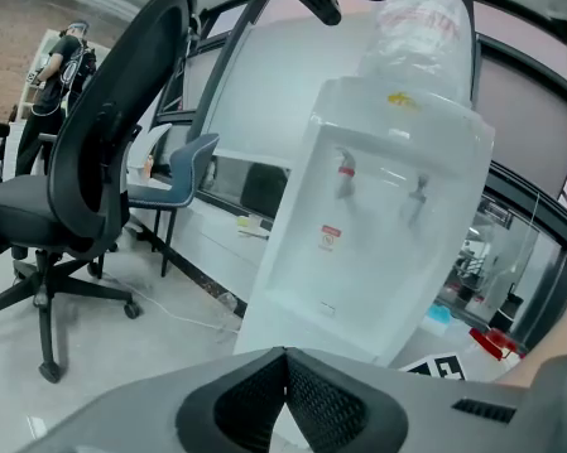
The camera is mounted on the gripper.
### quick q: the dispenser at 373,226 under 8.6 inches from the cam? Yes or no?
No

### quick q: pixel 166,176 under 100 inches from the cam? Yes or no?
Yes

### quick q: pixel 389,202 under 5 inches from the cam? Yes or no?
No

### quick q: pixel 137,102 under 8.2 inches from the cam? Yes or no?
No

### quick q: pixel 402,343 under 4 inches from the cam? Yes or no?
No

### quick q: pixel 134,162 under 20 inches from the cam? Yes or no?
No

